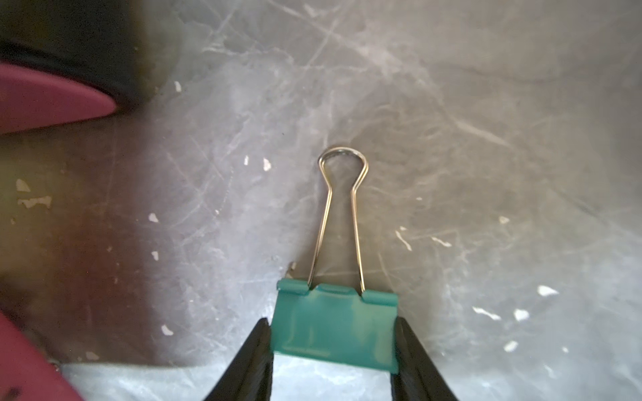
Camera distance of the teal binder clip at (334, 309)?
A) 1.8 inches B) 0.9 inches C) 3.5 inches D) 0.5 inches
C) 3.5 inches
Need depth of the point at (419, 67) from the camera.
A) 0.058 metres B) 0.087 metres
B) 0.087 metres
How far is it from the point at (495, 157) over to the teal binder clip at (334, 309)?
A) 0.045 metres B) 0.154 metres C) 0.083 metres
C) 0.083 metres
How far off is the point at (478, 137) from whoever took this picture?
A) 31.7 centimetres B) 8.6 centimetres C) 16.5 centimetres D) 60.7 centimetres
B) 8.6 centimetres
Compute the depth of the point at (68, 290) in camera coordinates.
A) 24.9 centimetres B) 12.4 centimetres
B) 12.4 centimetres
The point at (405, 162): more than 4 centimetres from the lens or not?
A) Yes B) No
A) Yes
